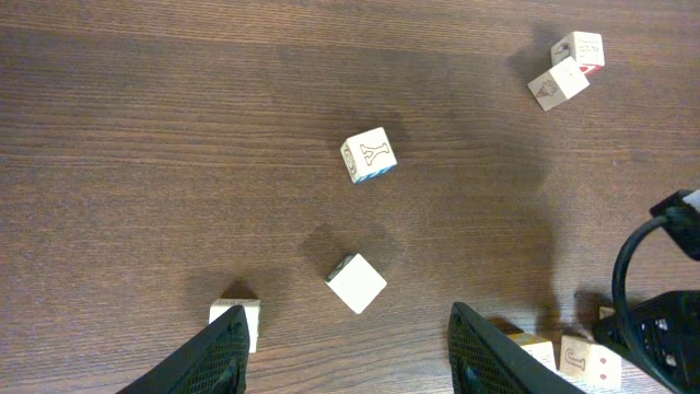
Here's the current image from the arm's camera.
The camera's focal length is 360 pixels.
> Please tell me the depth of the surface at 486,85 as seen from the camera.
32.6 cm
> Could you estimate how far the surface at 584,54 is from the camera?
31.4 cm
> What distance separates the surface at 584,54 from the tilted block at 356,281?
28.6 cm
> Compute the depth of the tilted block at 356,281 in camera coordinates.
24.7 cm
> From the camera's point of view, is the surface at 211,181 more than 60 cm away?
nope
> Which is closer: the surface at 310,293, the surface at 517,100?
the surface at 310,293
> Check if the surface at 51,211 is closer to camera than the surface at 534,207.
yep
